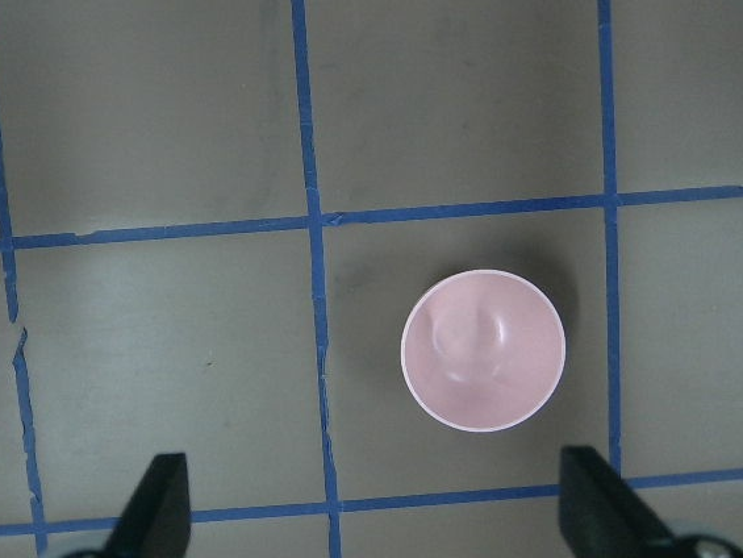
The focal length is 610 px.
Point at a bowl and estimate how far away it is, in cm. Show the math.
Position in the image: (484, 333)
Opposite edges: (401, 350), (564, 350)
Size in the image = 564 - 401 = 163 px
True size ~ 11.6 cm
Distance from the camera = focal length * true size / size in the image = 610 * 11.6 / 163 = 43.4 cm
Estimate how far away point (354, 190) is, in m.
0.476
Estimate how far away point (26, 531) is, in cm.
50.0
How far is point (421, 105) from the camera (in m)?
0.470
